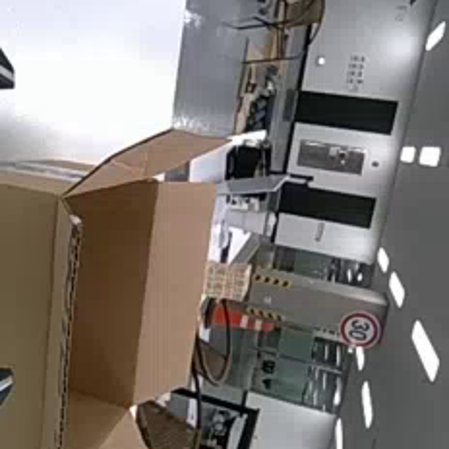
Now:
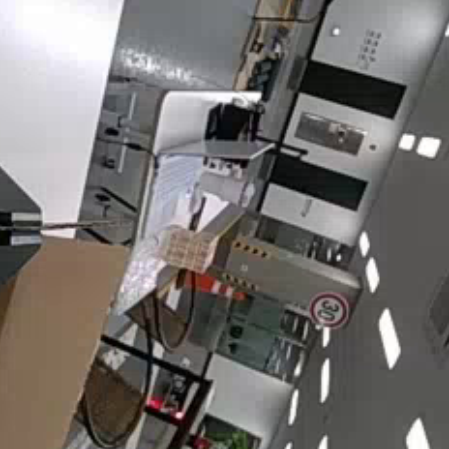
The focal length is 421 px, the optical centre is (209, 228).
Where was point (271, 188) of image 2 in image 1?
[282, 218]
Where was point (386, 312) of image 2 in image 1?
[417, 324]
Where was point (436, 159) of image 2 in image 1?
[439, 167]
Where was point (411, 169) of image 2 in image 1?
[416, 180]
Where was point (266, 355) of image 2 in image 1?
[301, 387]
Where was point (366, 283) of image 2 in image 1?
[392, 298]
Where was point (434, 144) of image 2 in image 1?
[435, 152]
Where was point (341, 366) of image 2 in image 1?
[381, 386]
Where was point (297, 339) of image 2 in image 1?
[330, 366]
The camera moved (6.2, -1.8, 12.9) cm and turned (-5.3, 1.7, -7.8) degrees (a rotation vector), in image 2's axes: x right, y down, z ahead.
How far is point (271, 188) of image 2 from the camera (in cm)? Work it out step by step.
In image 1: (282, 218)
Lens distortion: small
With the camera's turn undone = (282, 218) rotated by (5.3, -1.7, 7.8) degrees = (273, 188)
Parallax in x = 273 − 271 = 2 px, too small to triangulate
Estimated depth ≈ 1093.1 cm
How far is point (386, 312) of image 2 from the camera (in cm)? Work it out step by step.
In image 1: (417, 324)
Lens distortion: small
With the camera's turn undone = (417, 324) rotated by (5.3, -1.7, 7.8) degrees = (386, 308)
Parallax in y = 308 − 312 = -4 px, too small to triangulate
Estimated depth ≈ 584.5 cm
